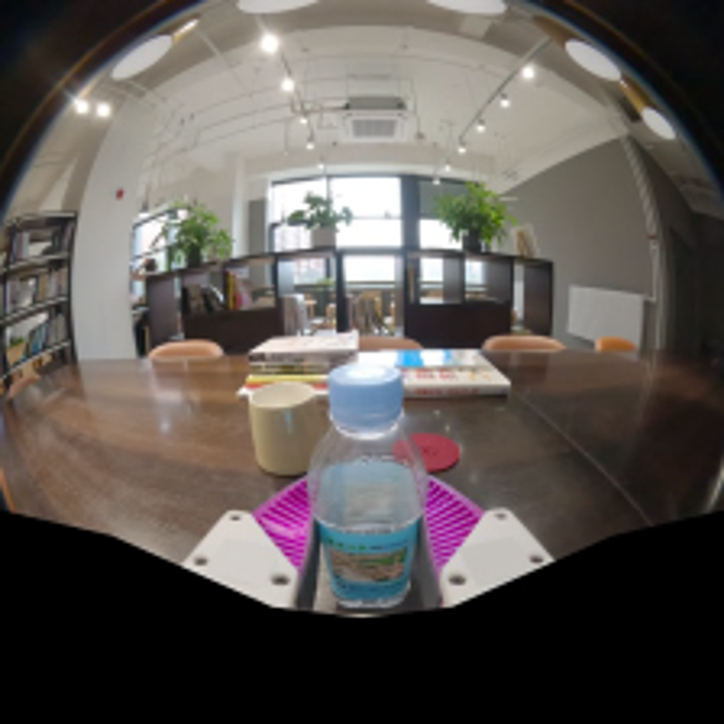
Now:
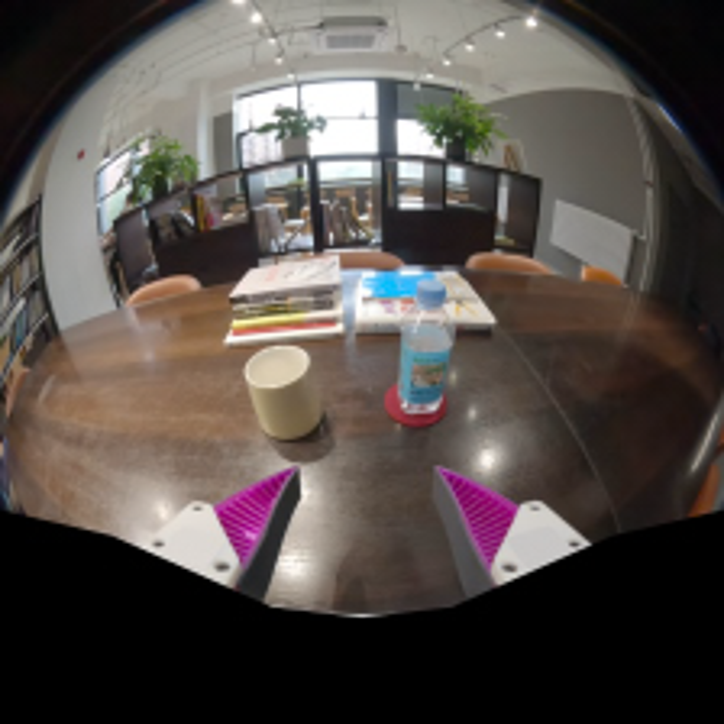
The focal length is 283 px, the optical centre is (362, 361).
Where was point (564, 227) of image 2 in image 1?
[579, 314]
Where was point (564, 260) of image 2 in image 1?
[580, 343]
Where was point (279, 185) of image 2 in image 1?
[308, 283]
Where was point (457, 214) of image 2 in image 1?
[475, 306]
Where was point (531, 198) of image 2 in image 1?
[545, 285]
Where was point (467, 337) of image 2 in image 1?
[482, 401]
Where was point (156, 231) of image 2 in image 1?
[187, 300]
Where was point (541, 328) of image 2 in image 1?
[557, 389]
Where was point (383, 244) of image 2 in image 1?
[403, 335]
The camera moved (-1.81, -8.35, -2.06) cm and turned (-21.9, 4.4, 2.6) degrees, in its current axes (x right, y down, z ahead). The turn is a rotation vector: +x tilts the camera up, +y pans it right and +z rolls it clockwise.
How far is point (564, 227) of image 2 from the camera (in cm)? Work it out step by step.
Match in image 1: (579, 314)
Lens distortion: too large to triangulate
Estimated depth ~ 280.1 cm
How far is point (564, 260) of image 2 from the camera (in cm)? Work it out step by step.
Match in image 1: (580, 343)
Lens distortion: too large to triangulate
Estimated depth ~ 305.3 cm
